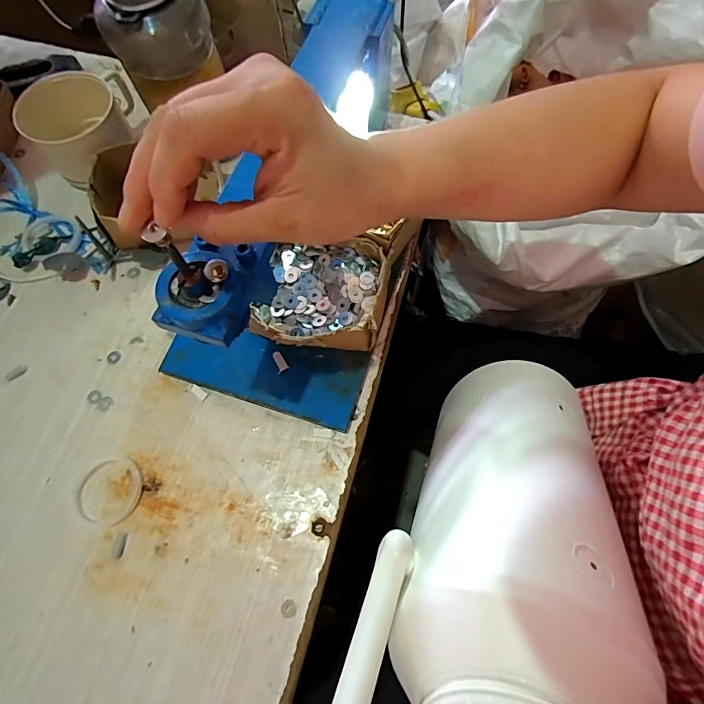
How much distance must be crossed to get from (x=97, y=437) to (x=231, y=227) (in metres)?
0.313

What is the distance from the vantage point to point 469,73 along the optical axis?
1.611 ft

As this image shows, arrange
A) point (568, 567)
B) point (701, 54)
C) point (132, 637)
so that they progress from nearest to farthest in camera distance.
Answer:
1. point (568, 567)
2. point (132, 637)
3. point (701, 54)

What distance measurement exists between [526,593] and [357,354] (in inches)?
9.83

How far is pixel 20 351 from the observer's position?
443 millimetres

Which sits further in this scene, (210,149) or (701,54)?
(701,54)

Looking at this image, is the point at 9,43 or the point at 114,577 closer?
the point at 114,577

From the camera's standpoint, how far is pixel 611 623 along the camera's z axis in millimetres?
219

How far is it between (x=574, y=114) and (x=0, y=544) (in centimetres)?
57.5

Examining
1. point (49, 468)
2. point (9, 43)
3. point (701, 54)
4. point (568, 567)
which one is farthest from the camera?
point (9, 43)

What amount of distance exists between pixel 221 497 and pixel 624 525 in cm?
35.6

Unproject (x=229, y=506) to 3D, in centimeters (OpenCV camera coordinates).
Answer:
(-11.2, 14.1, 38.4)

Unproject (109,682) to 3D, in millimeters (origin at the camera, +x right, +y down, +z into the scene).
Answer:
(-193, 262, 335)

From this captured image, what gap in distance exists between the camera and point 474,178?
256 mm

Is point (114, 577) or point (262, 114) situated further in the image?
point (114, 577)

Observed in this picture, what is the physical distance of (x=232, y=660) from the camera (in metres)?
0.342

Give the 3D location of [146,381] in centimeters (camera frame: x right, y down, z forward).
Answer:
(-21.2, 3.0, 43.0)

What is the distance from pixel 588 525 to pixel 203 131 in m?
0.312

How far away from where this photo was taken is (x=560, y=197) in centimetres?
30.0

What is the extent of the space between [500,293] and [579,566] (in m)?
0.464

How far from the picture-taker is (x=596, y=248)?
0.502m

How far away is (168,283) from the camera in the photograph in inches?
9.98

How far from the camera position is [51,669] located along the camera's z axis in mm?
340
